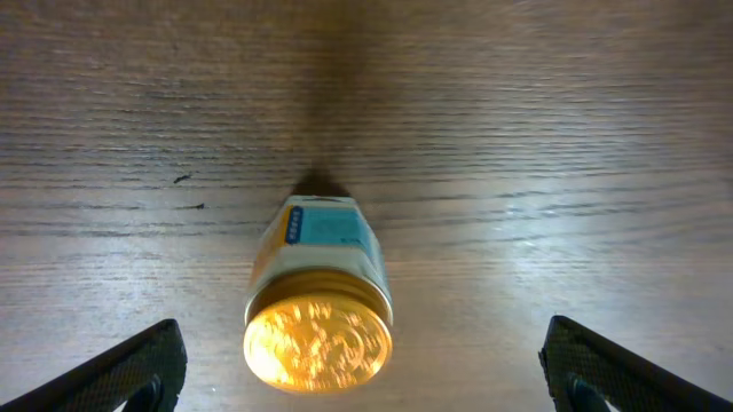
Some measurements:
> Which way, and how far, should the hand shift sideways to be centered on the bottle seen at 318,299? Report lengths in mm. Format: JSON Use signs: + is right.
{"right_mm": -11}
